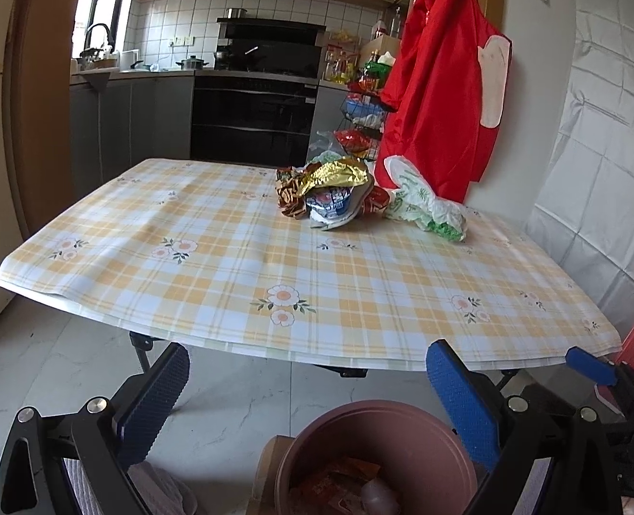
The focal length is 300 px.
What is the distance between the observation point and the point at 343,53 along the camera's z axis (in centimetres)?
180.9

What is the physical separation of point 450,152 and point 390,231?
375mm

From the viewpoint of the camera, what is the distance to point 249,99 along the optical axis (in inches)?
72.99

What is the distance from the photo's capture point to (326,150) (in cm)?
157.0

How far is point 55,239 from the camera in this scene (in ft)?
1.133

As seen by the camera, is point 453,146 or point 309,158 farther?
point 309,158

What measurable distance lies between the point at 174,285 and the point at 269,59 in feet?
7.860

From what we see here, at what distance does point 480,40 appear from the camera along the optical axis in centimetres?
55.1

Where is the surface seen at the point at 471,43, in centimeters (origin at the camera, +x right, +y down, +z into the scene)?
(43.2, -58.6, 56.5)

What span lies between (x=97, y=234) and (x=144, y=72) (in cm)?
180.7

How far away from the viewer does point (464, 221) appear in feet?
1.970

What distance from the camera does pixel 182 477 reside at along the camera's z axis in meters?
0.482

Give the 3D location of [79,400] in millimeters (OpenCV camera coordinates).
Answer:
(-646, 394, 537)

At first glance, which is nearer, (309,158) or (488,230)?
(488,230)

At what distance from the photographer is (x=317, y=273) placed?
0.409 meters

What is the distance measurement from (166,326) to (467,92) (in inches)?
33.47

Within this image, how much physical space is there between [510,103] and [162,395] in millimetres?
993

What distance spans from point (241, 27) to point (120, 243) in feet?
7.996

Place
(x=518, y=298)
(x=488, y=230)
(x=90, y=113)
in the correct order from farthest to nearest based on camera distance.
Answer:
(x=90, y=113) > (x=488, y=230) > (x=518, y=298)

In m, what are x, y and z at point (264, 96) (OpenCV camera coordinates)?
(-0.365, -1.149, 1.851)

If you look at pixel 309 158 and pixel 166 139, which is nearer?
pixel 309 158

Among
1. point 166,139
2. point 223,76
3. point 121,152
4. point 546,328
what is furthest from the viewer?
point 166,139

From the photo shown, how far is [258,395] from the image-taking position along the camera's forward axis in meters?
0.730
